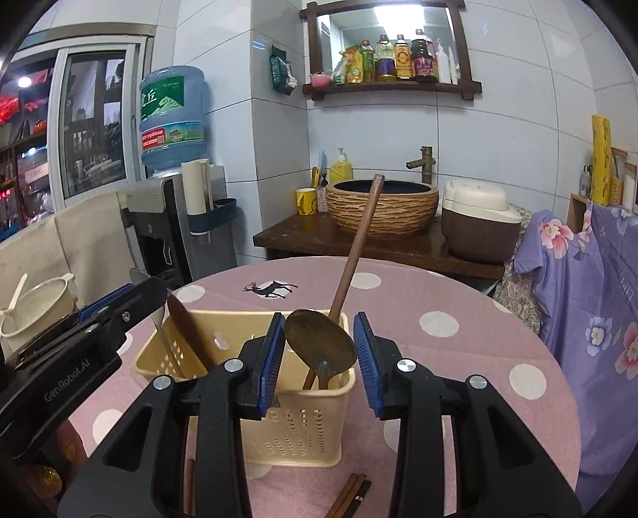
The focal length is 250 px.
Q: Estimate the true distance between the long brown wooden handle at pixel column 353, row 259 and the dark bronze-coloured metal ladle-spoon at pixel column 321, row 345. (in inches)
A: 2.9 in.
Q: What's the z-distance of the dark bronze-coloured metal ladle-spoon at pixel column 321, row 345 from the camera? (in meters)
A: 0.108 m.
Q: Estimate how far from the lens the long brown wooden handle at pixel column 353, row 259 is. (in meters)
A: 0.165 m.
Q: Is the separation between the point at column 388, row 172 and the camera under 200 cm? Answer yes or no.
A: Yes.
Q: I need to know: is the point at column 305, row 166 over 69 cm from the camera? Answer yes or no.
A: Yes.
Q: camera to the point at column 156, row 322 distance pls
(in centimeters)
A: 14.1 cm.
